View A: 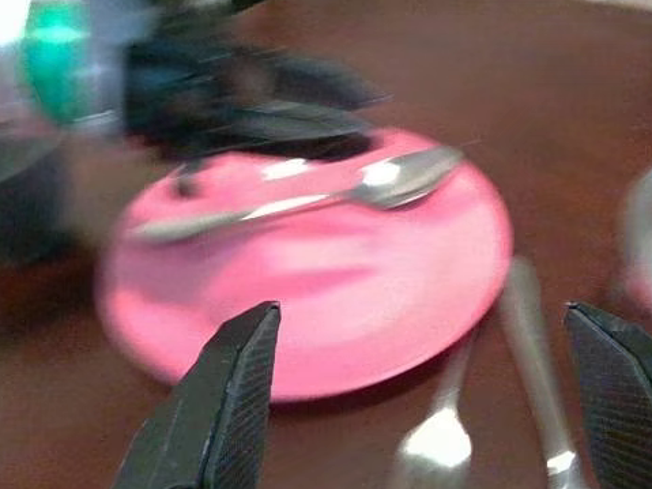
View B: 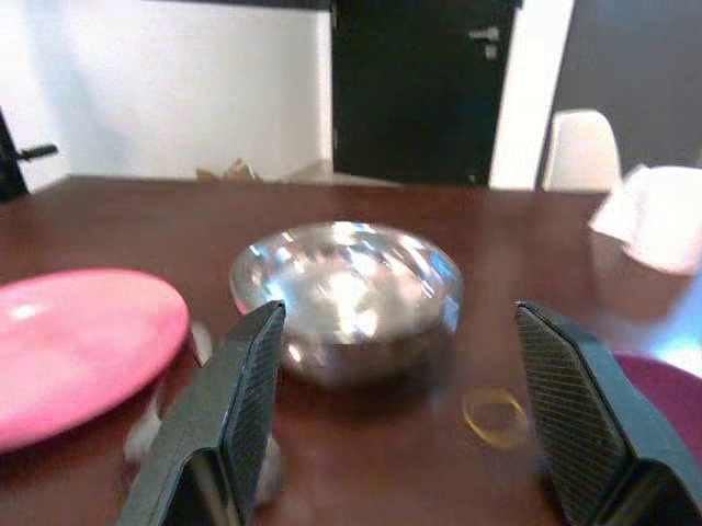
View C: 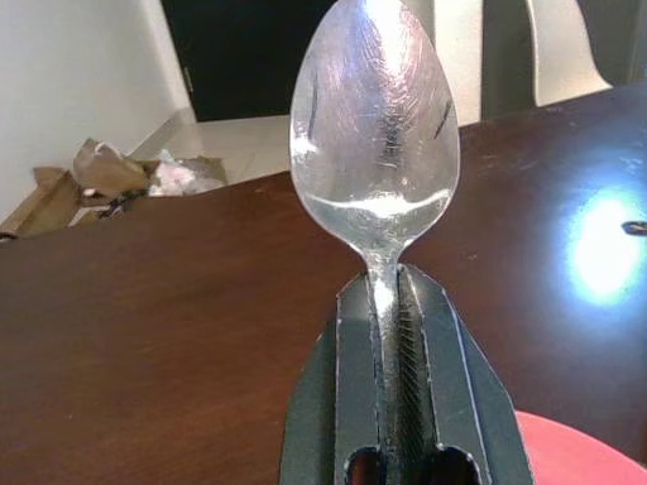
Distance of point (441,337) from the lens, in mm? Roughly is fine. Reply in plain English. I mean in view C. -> It's 80 mm away.
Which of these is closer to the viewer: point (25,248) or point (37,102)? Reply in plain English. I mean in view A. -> It looks like point (37,102) is nearer.
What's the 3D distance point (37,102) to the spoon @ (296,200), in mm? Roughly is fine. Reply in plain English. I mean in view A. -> I'd say 149 mm.
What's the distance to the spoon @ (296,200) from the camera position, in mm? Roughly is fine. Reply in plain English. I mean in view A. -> 323 mm or so.
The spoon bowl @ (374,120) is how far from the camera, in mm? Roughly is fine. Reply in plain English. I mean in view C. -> The depth is 115 mm.
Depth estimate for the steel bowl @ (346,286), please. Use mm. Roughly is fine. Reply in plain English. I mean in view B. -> Estimated at 353 mm.
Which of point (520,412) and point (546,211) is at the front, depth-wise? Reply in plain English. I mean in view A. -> That's point (520,412).
